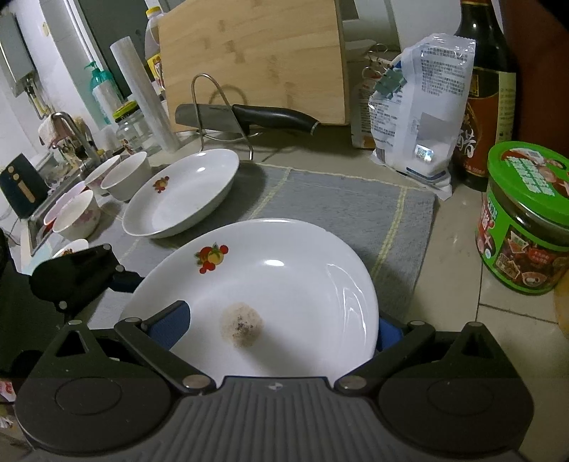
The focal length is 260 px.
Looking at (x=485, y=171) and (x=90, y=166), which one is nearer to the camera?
(x=485, y=171)

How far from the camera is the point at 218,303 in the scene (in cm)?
18.3

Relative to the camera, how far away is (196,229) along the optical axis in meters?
0.30

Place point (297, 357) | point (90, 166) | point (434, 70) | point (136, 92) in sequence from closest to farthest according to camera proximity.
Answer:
point (297, 357), point (434, 70), point (136, 92), point (90, 166)

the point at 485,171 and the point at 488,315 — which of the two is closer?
the point at 488,315

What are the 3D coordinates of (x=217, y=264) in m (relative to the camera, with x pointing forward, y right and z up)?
(0.195, -0.043, -0.015)

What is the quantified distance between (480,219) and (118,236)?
443 mm

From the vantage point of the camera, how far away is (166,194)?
1.232ft

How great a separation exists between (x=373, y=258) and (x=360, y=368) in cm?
14.8

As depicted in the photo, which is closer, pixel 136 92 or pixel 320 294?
pixel 320 294

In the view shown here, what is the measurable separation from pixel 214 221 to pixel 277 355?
0.19m

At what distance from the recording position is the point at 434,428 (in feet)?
0.12

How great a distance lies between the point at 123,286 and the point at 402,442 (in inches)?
8.40

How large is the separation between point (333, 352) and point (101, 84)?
780mm

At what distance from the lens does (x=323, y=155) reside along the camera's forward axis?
12.97 inches

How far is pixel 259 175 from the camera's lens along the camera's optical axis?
0.34 meters

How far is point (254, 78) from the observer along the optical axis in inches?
11.85

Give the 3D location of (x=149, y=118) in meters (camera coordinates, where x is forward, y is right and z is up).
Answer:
(0.478, -0.273, 0.272)

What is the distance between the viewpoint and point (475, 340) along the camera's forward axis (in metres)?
0.07

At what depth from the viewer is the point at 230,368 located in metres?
0.15

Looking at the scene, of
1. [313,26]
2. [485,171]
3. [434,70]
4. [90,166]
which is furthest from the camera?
[90,166]

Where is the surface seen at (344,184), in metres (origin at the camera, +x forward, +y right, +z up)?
(0.273, 0.073, 0.064)

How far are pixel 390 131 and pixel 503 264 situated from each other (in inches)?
6.62
